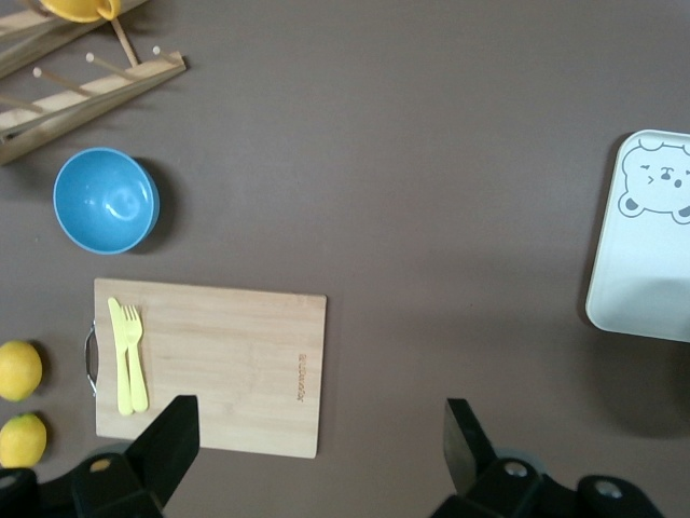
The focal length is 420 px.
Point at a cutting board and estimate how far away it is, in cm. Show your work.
Location: (243, 350)
Endpoints: (99, 359), (321, 377)
Apparent span = √((321 - 99)² + (377 - 359)²) = 223 px
Actual span ≈ 32.4 cm
Depth = focal length × actual span / apparent span = 420 × 32.4 / 223 = 61.0 cm
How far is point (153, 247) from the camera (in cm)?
59.3
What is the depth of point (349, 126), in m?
0.560
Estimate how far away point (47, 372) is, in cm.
62.3
